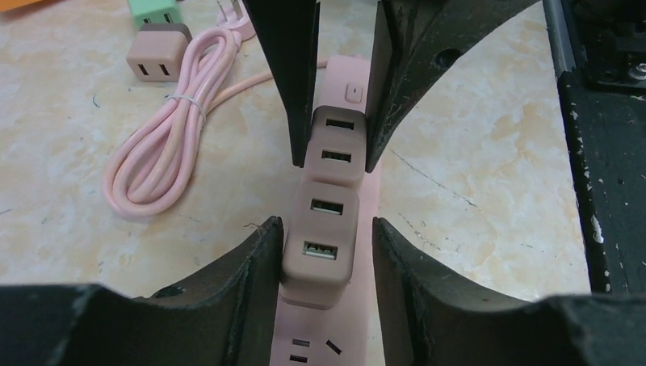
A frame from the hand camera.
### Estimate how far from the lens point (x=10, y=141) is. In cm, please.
approximately 26.4 centimeters

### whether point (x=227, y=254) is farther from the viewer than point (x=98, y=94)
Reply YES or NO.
NO

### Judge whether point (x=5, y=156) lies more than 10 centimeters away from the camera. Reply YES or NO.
YES

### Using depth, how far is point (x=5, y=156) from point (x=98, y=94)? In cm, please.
approximately 7.9 centimeters

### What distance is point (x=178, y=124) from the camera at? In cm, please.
approximately 23.4 centimeters

